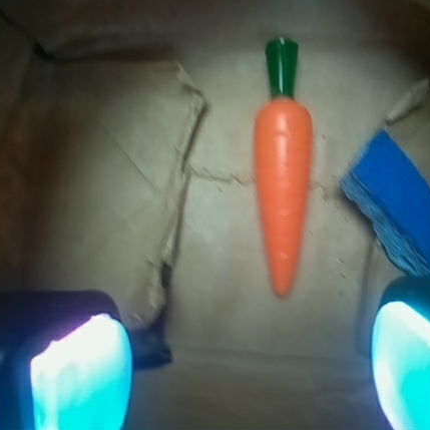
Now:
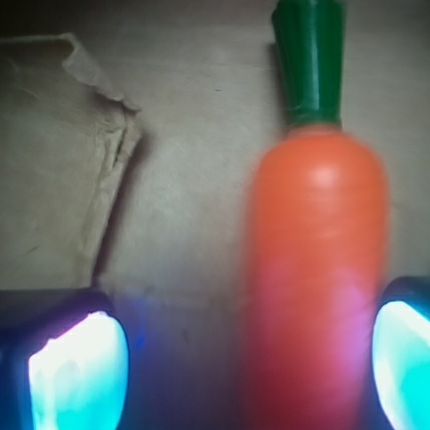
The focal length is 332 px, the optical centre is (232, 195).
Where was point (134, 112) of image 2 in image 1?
[202, 94]
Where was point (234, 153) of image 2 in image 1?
[246, 112]
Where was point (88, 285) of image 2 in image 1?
[181, 167]
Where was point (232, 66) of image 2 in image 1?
[247, 72]
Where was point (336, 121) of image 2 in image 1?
[291, 96]
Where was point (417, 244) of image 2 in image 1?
[336, 156]
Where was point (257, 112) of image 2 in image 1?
[258, 93]
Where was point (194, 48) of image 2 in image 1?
[230, 64]
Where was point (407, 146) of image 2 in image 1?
[334, 109]
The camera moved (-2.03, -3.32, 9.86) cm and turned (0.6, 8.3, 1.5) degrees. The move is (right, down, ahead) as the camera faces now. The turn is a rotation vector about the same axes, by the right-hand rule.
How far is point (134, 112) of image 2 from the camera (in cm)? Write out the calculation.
Match in image 1: (202, 94)
Lens distortion: small
Without the rotation = (202, 94) rotated by (-0.6, -8.3, -1.5) degrees = (150, 97)
Disparity in x = 150 - 134 = 16 px
Pixels from centre = 150 - 232 = -82 px
Depth = (focal length * move right - pixels from centre * move ahead) / disparity = (332 * (-2.03) - (-82) * 9.86) / 16 = (-673.96 - (-808.52)) / 16 = 134.56 / 16 = 8.4 cm
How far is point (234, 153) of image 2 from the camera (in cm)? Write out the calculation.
Match in image 1: (246, 112)
Lens distortion: small
Without the rotation = (246, 112) rotated by (-0.6, -8.3, -1.5) degrees = (196, 116)
Disparity in x = 196 - 234 = -38 px
Pixels from centre = 196 - 232 = -36 px
Depth = (focal length * move right - pixels from centre * move ahead) / disparity = (332 * (-2.03) - (-36) * 9.86) / (-38) = (-673.96 - (-354.96)) / (-38) = -319 / (-38) = 8.4 cm
